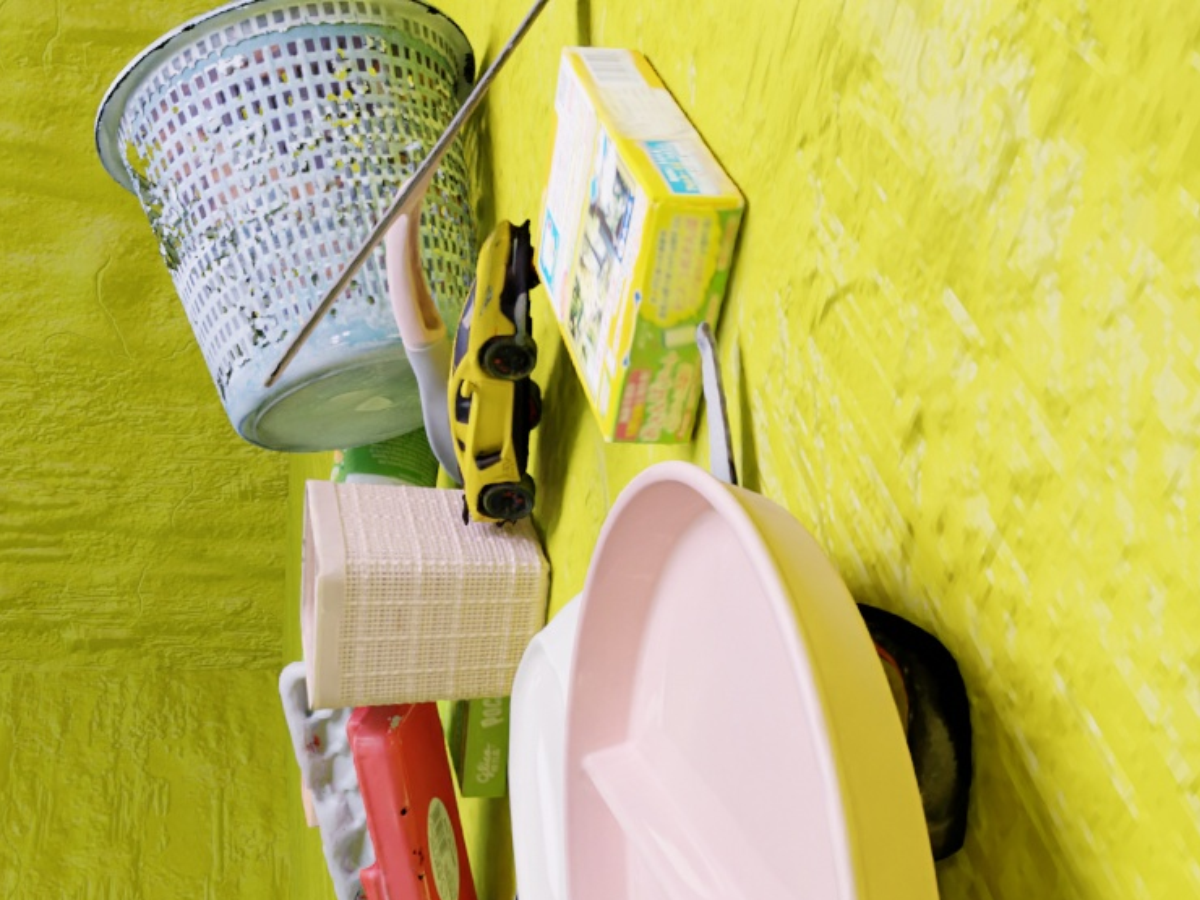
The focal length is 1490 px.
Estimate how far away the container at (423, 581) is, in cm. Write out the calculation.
Edges: (301, 594), (547, 594)
Actual span ≈ 12.1 cm
Apparent span = 547 − 301 = 246 px
Depth = focal length × actual span ÷ apparent span = 1490 × 12.1 ÷ 246 = 73.3 cm
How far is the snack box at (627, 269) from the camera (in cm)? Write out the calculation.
Edges: (655, 72), (607, 438)
Actual span ≈ 12.7 cm
Apparent span = √((655 − 607)² + (438 − 72)²) = 369 px
Depth = focal length × actual span ÷ apparent span = 1490 × 12.7 ÷ 369 = 51.3 cm
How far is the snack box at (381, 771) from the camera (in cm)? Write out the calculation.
Edges: (302, 782), (453, 781)
Actual span ≈ 10.7 cm
Apparent span = √((453 − 302)² + (782 − 781)²) = 151 px
Depth = focal length × actual span ÷ apparent span = 1490 × 10.7 ÷ 151 = 105.6 cm
